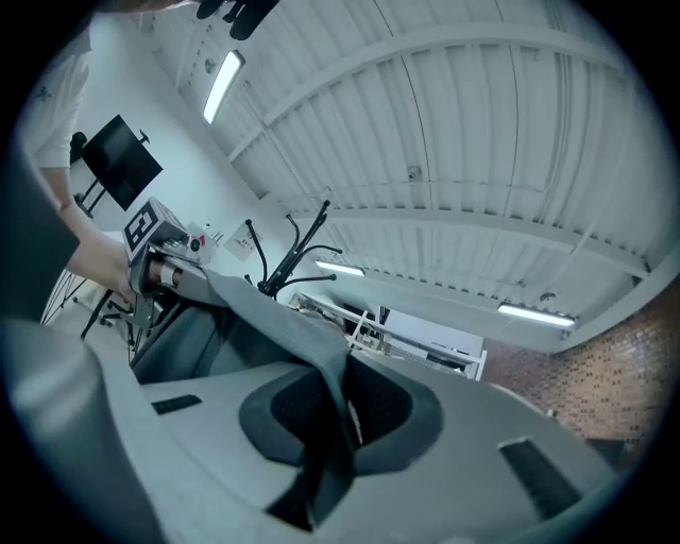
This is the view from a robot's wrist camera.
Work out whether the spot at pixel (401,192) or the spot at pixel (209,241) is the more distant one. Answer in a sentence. My answer is the spot at pixel (209,241).
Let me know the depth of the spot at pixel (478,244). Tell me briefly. About 4.9 ft from the camera.
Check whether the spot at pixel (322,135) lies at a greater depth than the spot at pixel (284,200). No.
